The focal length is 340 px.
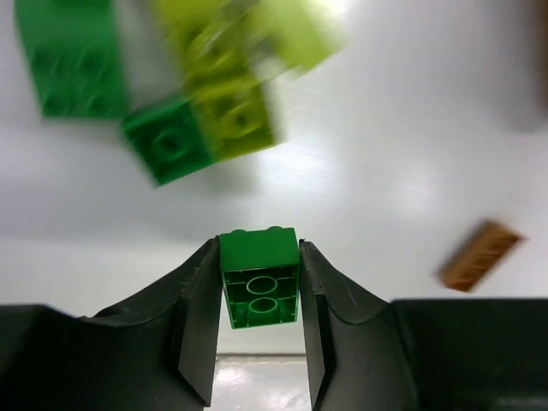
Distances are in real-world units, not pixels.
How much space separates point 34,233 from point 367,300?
18.2 cm

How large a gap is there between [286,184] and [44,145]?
0.123 m

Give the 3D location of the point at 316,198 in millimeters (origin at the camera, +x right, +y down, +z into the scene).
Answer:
(24, -5, 207)

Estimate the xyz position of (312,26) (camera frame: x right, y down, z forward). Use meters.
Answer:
(0.013, -0.067, 0.124)

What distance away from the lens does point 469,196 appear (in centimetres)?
23.4

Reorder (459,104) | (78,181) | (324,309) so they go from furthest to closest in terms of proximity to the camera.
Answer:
1. (459,104)
2. (78,181)
3. (324,309)

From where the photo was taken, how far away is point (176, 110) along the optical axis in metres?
0.142

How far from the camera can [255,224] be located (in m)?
0.208

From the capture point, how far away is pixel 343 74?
6.59 inches

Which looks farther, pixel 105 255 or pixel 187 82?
pixel 105 255

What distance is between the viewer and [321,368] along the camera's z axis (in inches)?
3.14

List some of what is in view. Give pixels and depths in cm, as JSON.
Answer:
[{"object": "dark green studded plastic brick", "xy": [259, 287], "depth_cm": 14.0}]

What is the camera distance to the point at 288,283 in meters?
0.141

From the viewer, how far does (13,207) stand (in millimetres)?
169

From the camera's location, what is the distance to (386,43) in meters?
0.163

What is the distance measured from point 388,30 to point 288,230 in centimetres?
10.8

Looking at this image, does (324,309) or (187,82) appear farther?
(187,82)

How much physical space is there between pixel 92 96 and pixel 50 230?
0.091m
